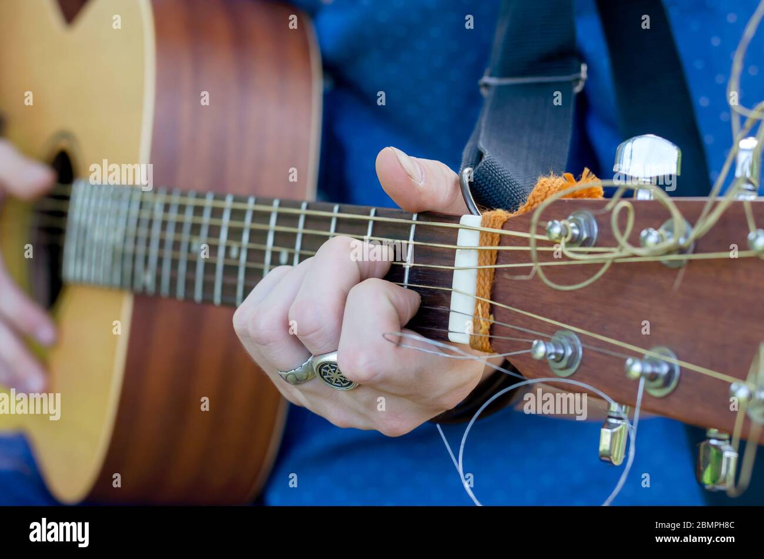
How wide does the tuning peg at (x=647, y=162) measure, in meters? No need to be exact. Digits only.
0.02
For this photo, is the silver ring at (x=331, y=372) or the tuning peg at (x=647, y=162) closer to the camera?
tuning peg
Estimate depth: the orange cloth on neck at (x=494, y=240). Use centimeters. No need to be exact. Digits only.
30
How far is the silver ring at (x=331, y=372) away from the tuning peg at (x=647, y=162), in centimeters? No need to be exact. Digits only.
13
